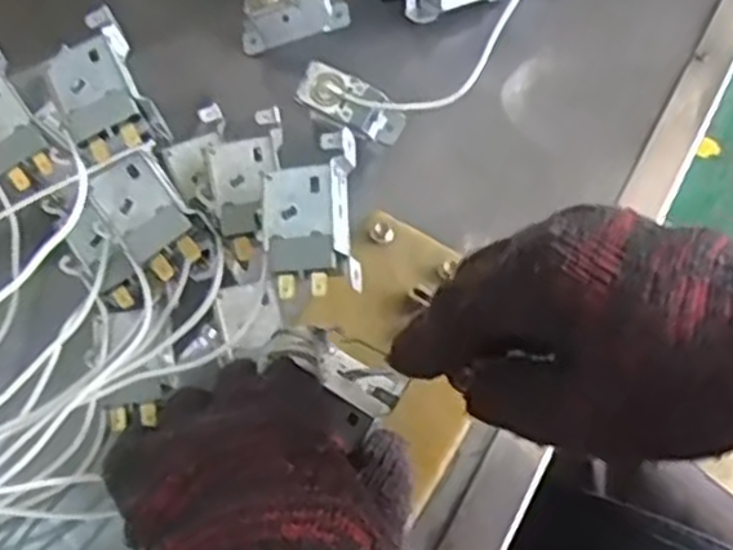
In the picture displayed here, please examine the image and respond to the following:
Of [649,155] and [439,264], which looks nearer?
[439,264]

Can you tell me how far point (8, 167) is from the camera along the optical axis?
41.7cm

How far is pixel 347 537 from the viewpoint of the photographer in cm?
28.8

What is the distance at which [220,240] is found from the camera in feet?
1.261

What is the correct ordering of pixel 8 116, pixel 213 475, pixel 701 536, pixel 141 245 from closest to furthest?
1. pixel 213 475
2. pixel 141 245
3. pixel 8 116
4. pixel 701 536

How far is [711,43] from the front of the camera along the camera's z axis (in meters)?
0.562

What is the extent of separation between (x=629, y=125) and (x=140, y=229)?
303mm

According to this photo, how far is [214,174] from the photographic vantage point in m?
0.380

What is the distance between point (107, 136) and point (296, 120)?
0.184 metres

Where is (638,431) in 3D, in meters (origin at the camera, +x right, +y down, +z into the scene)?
(0.083, 0.048, 0.270)

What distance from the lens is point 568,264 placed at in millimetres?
268

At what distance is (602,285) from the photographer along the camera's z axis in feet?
0.867

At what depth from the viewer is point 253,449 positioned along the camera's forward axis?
0.303 meters

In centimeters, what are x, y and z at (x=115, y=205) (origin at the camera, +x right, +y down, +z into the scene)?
(-10.8, -3.0, 36.8)

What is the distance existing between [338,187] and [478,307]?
97 millimetres

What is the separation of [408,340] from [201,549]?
0.340ft

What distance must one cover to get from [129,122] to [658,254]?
0.209 m

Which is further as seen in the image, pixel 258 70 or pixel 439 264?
pixel 258 70

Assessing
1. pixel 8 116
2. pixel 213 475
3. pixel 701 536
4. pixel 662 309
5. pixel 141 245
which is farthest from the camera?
pixel 701 536

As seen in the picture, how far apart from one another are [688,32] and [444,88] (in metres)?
0.170

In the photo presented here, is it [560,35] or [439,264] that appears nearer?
[439,264]

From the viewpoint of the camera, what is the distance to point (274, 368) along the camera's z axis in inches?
13.08

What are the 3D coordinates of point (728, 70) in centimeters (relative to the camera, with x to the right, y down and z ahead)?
(23.4, -13.2, 56.9)
